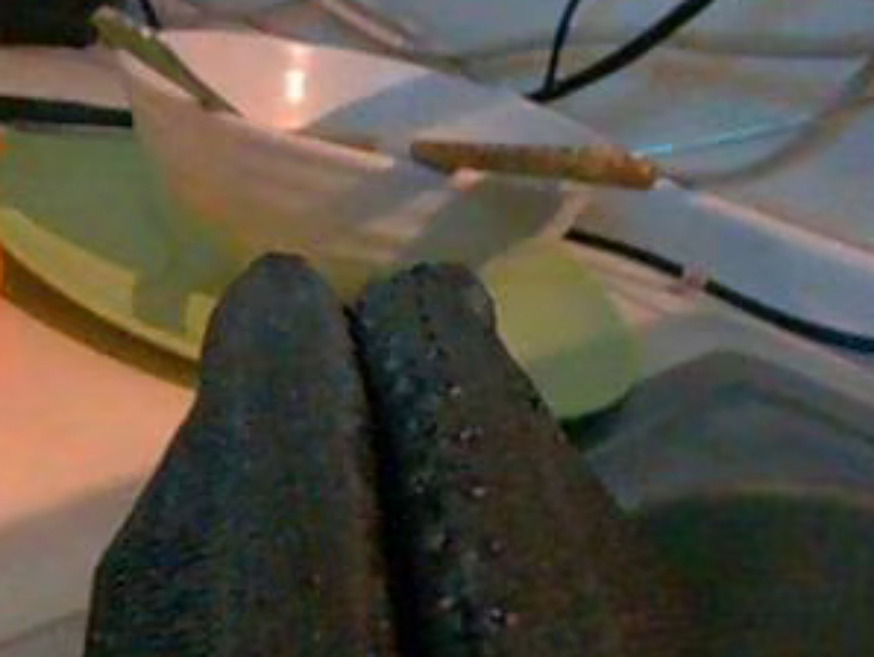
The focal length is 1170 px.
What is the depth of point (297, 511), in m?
0.065
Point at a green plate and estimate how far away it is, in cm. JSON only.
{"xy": [74, 206], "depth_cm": 38.5}
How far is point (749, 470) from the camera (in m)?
0.326
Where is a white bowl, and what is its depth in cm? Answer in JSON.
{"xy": [277, 192], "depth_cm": 30.7}
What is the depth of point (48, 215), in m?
0.375
